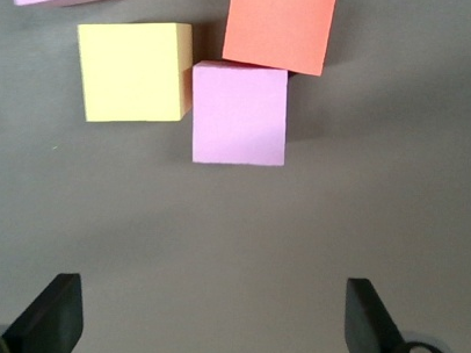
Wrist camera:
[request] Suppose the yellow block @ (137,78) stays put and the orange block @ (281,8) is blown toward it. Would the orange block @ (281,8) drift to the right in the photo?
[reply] No
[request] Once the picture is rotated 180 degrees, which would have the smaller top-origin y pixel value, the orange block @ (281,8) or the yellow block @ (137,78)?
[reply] The yellow block
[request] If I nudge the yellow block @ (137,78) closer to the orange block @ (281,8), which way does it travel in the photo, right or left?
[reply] Right
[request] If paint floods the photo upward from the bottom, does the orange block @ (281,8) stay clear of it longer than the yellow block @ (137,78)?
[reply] Yes
